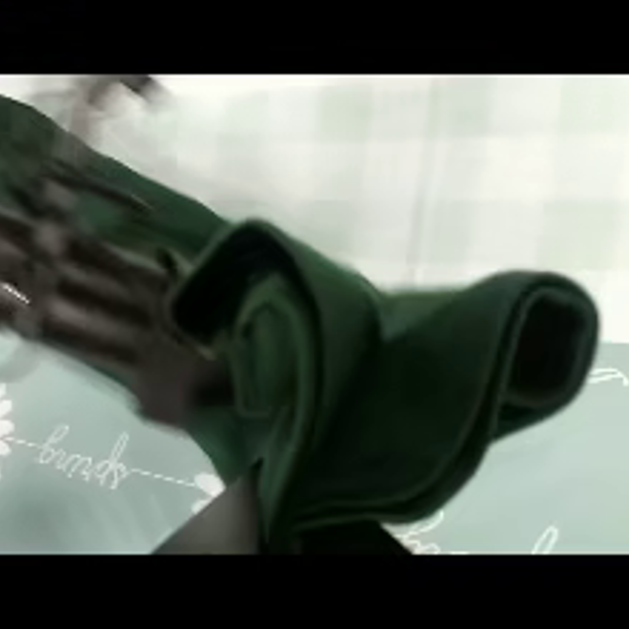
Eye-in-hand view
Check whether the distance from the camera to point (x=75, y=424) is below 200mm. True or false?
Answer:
false
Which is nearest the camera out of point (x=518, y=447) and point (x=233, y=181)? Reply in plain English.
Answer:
Between point (x=518, y=447) and point (x=233, y=181), the one closer to the camera is point (x=518, y=447).
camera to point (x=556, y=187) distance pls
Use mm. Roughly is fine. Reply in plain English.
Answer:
The camera sees point (x=556, y=187) at a depth of 405mm.
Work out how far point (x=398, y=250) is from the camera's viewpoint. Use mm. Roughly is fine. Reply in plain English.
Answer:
Point (x=398, y=250) is at a depth of 439mm.
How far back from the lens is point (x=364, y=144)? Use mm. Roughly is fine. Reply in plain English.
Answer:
The range from the camera to point (x=364, y=144) is 460mm.
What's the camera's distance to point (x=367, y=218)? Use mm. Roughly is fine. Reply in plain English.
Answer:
The camera sees point (x=367, y=218) at a depth of 450mm.
